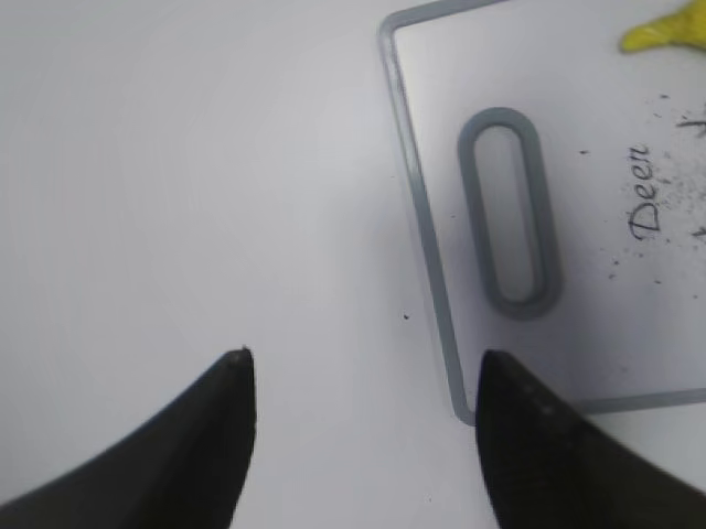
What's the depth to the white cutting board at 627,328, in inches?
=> 11.2 inches
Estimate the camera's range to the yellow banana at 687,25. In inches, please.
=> 9.5 inches
